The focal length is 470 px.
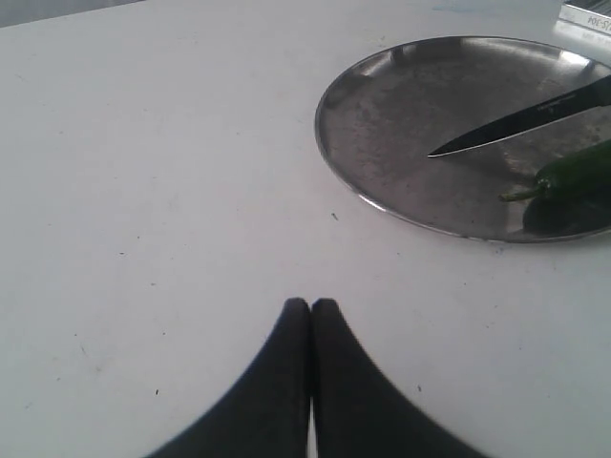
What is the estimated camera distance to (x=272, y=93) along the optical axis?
43.2cm

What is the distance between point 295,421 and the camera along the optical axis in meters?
0.068

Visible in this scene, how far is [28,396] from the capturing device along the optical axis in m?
0.228

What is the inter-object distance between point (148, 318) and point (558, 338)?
0.209 metres

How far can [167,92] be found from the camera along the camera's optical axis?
449 mm

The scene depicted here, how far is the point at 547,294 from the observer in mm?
249

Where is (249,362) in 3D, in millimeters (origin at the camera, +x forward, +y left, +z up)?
(233, 27, -76)

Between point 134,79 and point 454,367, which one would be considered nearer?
point 454,367

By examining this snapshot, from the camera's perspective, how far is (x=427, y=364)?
0.225 m

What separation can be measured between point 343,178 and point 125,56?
0.330m

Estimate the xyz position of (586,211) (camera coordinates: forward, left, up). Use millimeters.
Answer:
(292, -174, -2)

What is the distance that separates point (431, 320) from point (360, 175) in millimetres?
124

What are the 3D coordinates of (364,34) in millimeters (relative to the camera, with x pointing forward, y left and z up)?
(507, -64, 186)

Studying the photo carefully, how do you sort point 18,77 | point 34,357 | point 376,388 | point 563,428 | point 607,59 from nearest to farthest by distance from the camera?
point 376,388 < point 563,428 < point 34,357 < point 607,59 < point 18,77

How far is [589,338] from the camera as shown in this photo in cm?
22.9

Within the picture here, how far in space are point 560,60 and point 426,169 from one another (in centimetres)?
18.4

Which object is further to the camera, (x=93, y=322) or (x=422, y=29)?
(x=422, y=29)

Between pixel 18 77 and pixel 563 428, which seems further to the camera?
pixel 18 77

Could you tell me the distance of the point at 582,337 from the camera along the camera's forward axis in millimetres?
230

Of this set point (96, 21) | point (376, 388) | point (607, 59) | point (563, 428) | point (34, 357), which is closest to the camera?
point (376, 388)

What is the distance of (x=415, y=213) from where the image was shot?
0.300m

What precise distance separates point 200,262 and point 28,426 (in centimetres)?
11.4

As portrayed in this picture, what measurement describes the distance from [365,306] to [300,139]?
0.166 meters
